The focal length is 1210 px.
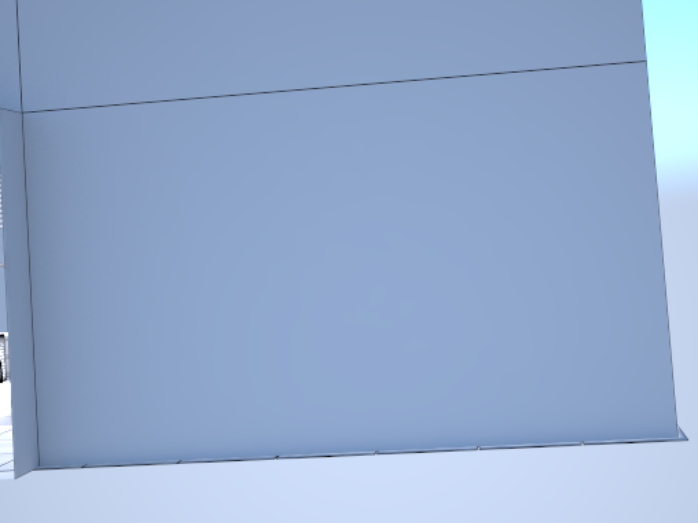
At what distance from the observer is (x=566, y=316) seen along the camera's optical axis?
23.7 feet

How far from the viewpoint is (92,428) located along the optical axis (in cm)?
767

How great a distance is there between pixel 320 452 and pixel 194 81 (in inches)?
94.7

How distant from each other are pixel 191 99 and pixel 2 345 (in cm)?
583

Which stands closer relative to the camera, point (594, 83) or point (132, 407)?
point (594, 83)

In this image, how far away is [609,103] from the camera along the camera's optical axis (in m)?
7.14

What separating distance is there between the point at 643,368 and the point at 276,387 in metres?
2.20

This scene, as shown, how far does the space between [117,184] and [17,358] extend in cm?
121

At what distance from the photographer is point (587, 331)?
23.7ft

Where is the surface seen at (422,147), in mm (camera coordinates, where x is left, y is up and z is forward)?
(-447, 691, 7317)

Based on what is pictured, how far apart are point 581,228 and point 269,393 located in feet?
7.01

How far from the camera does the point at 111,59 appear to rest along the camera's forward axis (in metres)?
7.59

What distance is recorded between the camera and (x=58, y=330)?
769 cm

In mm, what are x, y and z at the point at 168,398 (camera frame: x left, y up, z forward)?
(1111, -841, 7596)

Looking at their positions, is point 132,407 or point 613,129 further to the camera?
point 132,407

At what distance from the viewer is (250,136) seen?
7471 mm

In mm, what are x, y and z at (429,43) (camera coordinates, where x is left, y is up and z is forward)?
(-490, 1328, 7290)

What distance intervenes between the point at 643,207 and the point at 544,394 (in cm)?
125

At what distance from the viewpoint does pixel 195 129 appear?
7521 mm

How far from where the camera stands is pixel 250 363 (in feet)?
24.6
